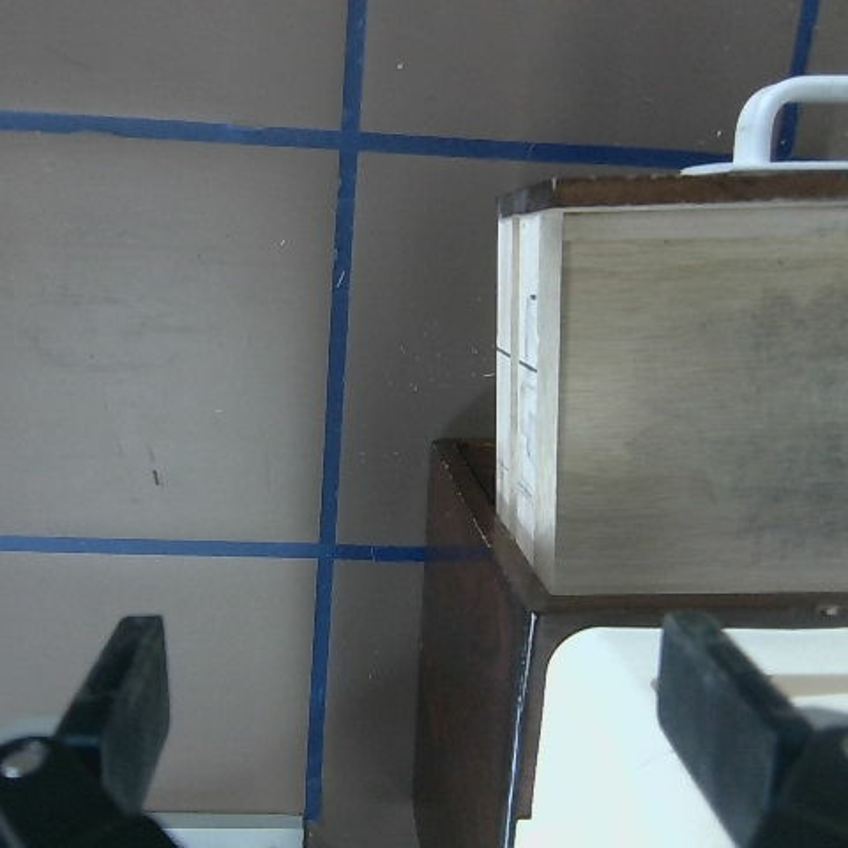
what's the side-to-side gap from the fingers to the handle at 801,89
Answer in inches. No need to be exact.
Right by 6 inches.
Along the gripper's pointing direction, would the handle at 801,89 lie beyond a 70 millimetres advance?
Yes.
